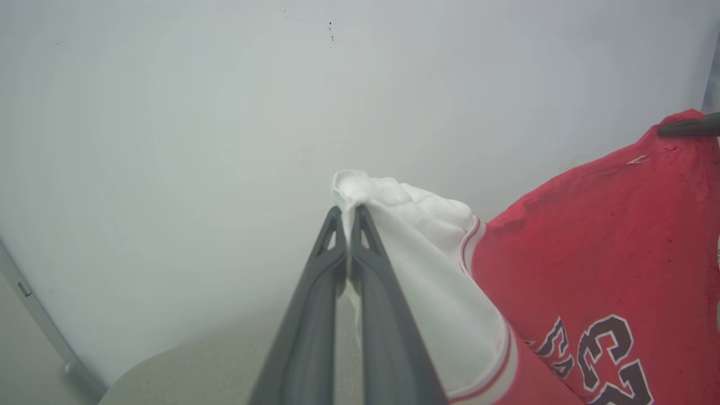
Say the depth of point column 185, row 28.
=> About 0.501m.
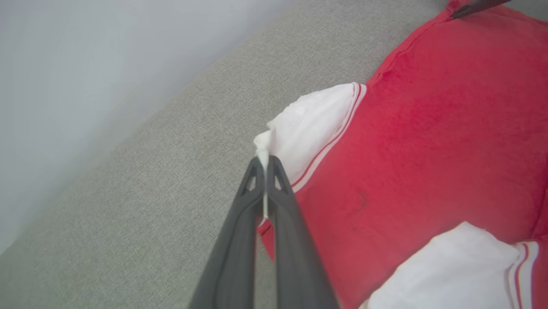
Say the depth of point column 404, row 115.
=> About 0.222m.
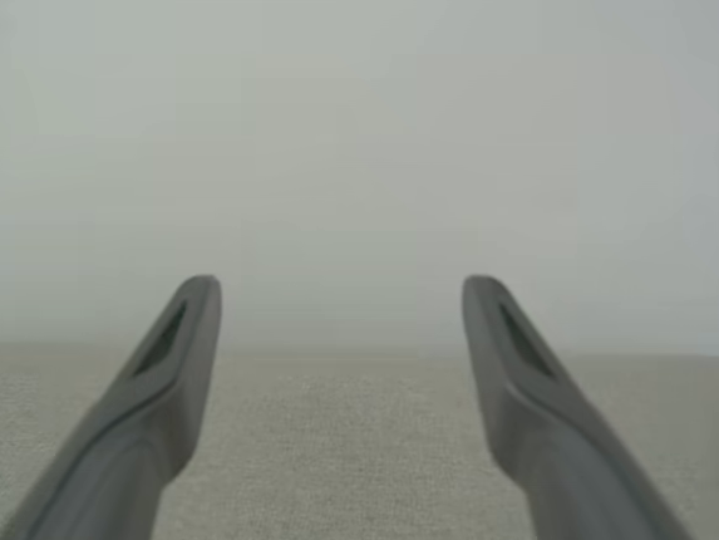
Say the depth of point column 79, row 310.
=> About 0.703m.
